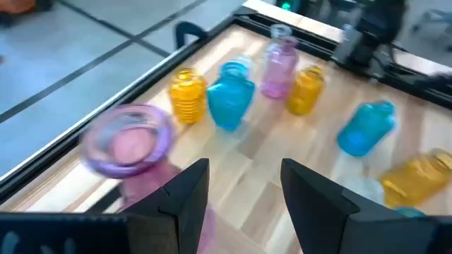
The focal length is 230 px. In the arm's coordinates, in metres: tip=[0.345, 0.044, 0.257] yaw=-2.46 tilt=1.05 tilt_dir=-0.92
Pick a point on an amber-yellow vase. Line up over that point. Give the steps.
Amber-yellow vase: pixel (187, 87)
Spot straight below the gripper: (231, 238)
Offset right in the image ≈ -0.070 m
Offset up in the image ≈ 0.251 m
Image right, in the arm's axes = (cos(yaw), sin(yaw)) = (cos(-2.46), sin(-2.46)) = (-0.777, -0.630)
Image up, in the arm's axes = (-sin(yaw), cos(yaw)) = (0.630, -0.777)
Move = offset right * image right + offset up * image up = -0.070 * (-0.777, -0.630) + 0.251 * (0.630, -0.777) = (0.213, -0.151) m
Goal = tip + move = (0.345, 0.044) + (0.213, -0.151) = (0.558, -0.107) m
Length of the move = sqrt(0.213^2 + (-0.151)^2) = 0.261 m
Lined up to begin with (within 0.02 m)? 0.261 >= 0.02, so no
